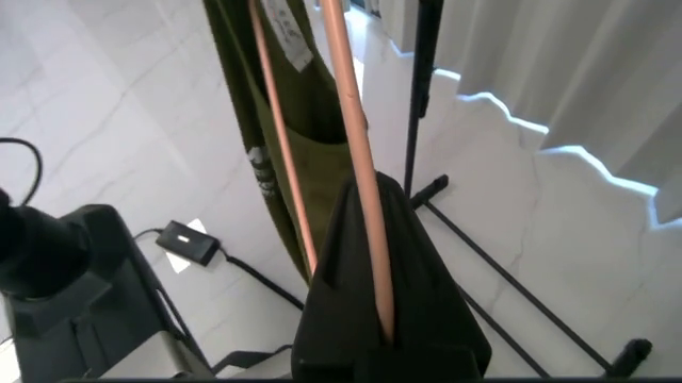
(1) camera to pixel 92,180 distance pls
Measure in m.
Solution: About 1.436 m.
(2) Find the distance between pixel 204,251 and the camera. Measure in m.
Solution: About 1.167 m.
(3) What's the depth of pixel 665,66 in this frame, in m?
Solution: About 0.924 m.
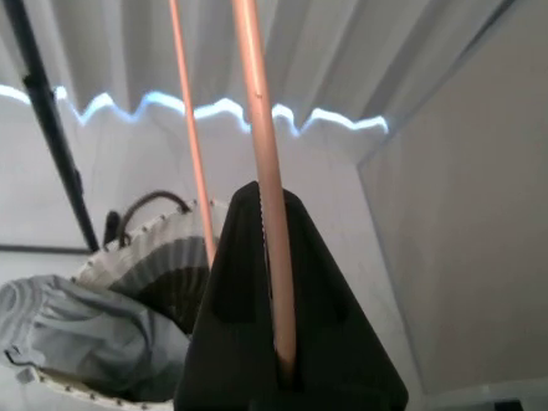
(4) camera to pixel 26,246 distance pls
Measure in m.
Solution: About 1.070 m.
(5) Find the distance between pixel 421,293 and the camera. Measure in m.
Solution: About 1.199 m.
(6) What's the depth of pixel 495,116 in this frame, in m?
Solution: About 1.042 m.
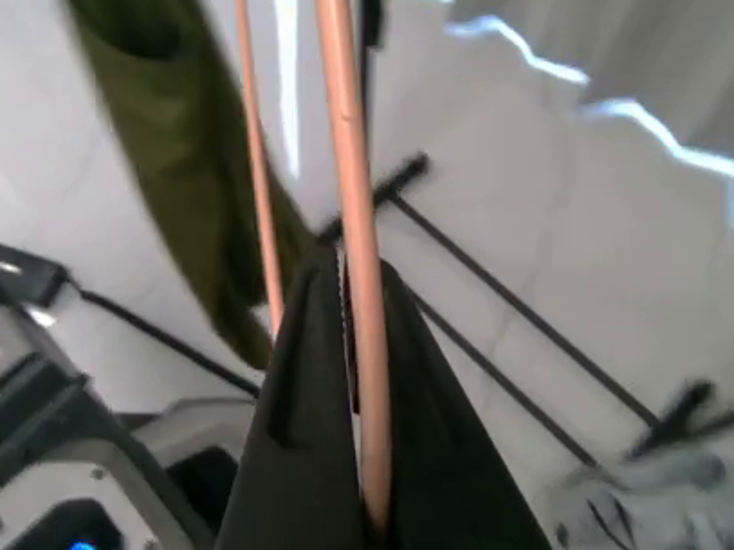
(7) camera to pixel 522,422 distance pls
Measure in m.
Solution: About 1.128 m.
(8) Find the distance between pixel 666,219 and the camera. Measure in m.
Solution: About 1.351 m.
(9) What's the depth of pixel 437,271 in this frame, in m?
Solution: About 1.273 m.
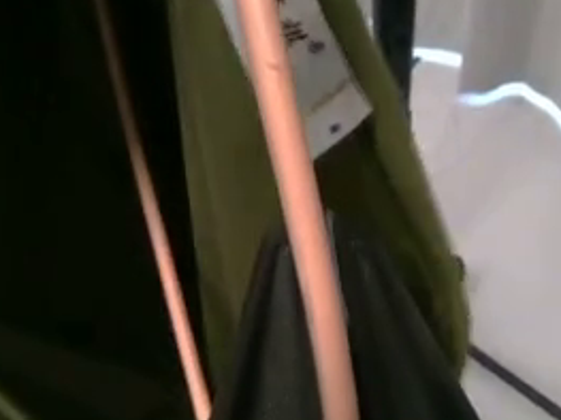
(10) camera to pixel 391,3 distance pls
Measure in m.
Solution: About 0.697 m.
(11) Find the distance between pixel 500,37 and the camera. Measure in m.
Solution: About 1.461 m.
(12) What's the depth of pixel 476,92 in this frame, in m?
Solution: About 1.558 m.
